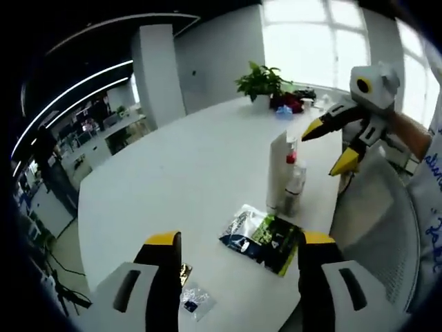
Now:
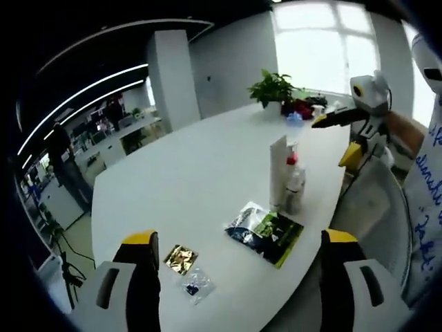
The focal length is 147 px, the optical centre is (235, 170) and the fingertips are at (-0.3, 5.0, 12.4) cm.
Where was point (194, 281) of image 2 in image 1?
[192, 297]
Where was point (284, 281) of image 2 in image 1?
[288, 291]
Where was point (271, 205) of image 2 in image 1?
[268, 207]
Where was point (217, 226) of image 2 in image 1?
[211, 234]
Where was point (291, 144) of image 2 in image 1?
[290, 140]
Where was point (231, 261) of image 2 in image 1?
[228, 273]
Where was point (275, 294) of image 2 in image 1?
[280, 304]
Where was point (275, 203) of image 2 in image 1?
[272, 205]
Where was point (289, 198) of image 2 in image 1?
[288, 200]
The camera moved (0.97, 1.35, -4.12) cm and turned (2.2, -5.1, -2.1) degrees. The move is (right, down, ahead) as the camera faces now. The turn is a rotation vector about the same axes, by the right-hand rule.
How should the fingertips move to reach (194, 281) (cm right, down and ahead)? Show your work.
Same point in image 1: (192, 297)
Lens distortion: too large to triangulate
Estimated depth ≈ 22.1 cm
Right of the camera ≈ -8.1 cm
Down from the camera ≈ 21.9 cm
Offset = (right, down, depth) - fingertips = (-8.1, 21.9, 22.1) - (-0.3, 5.0, 12.4) = (-7.8, 16.9, 9.7) cm
Is that point where the fingertips would close? no
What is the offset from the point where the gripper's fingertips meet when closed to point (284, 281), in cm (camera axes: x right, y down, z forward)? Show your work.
Same point in image 1: (288, 291)
Lens distortion: too large to triangulate
Estimated depth ≈ 20.1 cm
Right of the camera ≈ 9.1 cm
Down from the camera ≈ 20.4 cm
Offset = (right, down, depth) - fingertips = (9.1, 20.4, 20.1) - (-0.3, 5.0, 12.4) = (9.4, 15.4, 7.7) cm
Is that point where the fingertips would close? no
